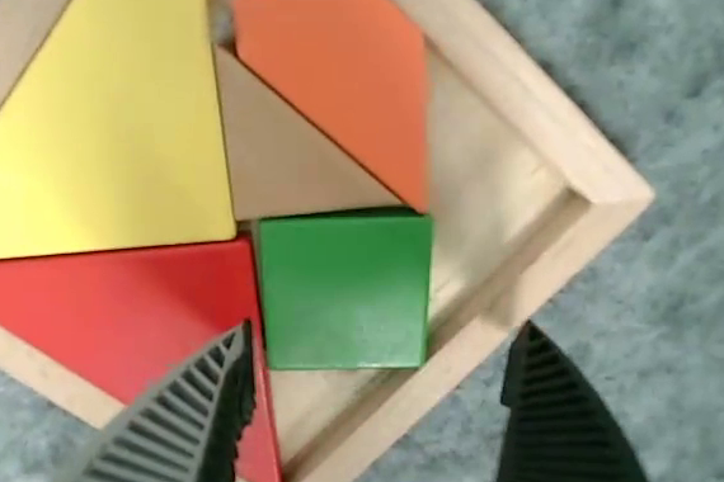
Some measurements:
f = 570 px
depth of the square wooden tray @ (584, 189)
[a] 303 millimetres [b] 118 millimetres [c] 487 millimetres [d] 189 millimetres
[b] 118 millimetres
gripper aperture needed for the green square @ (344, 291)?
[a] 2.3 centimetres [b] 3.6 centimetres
[b] 3.6 centimetres
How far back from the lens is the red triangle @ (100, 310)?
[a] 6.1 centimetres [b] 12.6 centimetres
[b] 12.6 centimetres
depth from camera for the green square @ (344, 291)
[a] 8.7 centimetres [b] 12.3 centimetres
[b] 12.3 centimetres
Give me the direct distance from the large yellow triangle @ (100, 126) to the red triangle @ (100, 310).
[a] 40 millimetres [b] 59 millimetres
[a] 40 millimetres
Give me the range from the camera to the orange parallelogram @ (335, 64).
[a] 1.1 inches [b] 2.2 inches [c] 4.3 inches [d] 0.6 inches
[c] 4.3 inches
